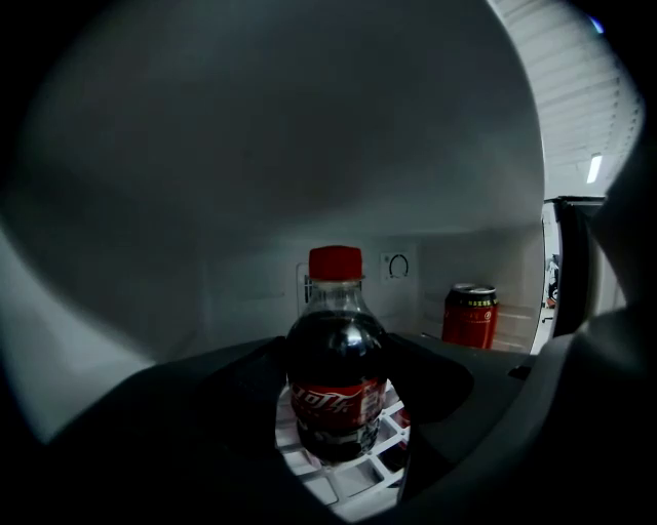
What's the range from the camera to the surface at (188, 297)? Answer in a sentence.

I'd estimate 4.9 inches.

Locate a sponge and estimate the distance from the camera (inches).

I don't see a sponge.

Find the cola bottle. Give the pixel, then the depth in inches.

(337, 386), 3.2 inches

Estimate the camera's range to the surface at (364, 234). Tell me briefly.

About 8.8 inches.

